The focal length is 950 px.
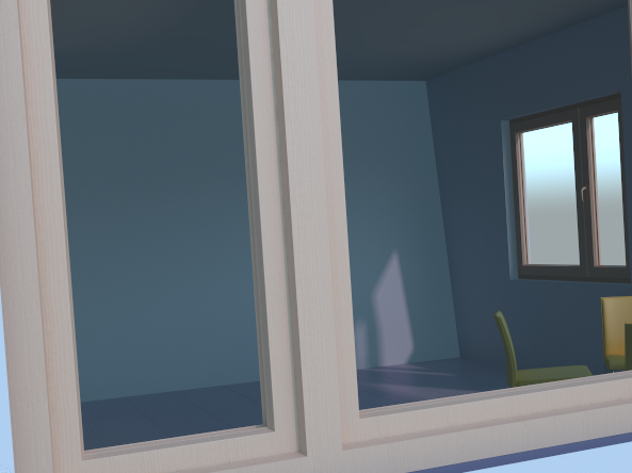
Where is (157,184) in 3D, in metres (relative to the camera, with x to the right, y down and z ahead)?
(-1.26, -0.41, 7.63)

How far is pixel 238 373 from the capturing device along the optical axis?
7.71 meters

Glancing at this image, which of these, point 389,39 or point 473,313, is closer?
point 389,39

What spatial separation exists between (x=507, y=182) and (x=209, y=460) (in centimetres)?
607

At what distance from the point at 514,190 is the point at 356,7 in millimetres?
2417

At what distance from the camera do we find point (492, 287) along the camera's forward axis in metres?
7.70

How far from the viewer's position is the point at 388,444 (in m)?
1.78

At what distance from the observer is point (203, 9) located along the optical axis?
5.49 meters

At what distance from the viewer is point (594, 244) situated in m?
6.50

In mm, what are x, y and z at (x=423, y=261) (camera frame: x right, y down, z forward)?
(954, 222, 8326)

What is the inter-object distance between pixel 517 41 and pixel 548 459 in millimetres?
5534

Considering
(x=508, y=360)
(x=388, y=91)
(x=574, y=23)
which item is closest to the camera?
(x=508, y=360)

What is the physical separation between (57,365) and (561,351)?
573cm

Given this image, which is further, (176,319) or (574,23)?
(176,319)

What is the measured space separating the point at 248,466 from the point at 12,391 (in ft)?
1.39

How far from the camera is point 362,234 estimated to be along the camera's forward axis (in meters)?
8.16

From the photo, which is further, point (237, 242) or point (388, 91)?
point (388, 91)

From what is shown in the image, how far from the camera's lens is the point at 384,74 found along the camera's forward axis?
8.10 m

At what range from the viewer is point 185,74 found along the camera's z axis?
7.59 m

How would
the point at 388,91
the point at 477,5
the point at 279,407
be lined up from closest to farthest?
the point at 279,407 < the point at 477,5 < the point at 388,91

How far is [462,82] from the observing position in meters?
7.99

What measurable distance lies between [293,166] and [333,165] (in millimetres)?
91

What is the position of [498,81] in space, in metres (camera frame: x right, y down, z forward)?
(1.44, -1.23, 7.45)
